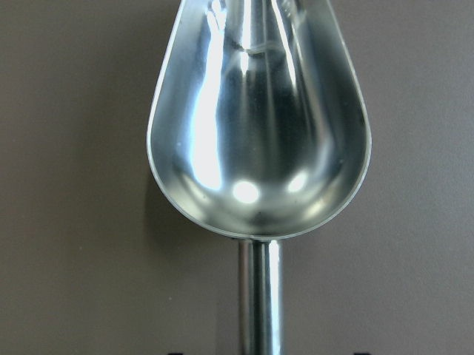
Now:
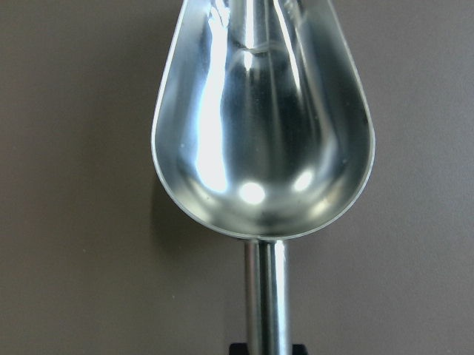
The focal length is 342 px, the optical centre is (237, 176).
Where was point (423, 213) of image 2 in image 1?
[426, 222]
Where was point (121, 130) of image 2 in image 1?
[122, 125]
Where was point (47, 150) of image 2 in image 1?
[46, 142]
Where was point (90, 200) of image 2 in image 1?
[87, 195]
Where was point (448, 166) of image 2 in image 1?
[453, 175]
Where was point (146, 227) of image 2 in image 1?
[143, 225]
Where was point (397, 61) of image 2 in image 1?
[405, 67]
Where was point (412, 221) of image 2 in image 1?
[415, 230]
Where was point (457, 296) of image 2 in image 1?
[457, 309]
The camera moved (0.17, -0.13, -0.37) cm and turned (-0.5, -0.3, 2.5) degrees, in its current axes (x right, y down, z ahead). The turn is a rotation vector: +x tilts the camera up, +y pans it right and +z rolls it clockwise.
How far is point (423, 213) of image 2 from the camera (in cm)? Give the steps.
Same point in image 1: (426, 222)
Lens distortion: small
With the camera's turn undone = (426, 222) rotated by (0.5, 0.3, -2.5) degrees = (430, 211)
Shift in x = 430 − 423 = 7 px, too small to triangulate
Depth ≈ 18.7 cm
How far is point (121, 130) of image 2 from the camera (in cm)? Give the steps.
Same point in image 1: (122, 125)
Lens distortion: small
With the camera's turn undone = (122, 125) rotated by (0.5, 0.3, -2.5) degrees = (122, 127)
Shift in y = 127 − 130 = -3 px, too small to triangulate
Depth ≈ 19.4 cm
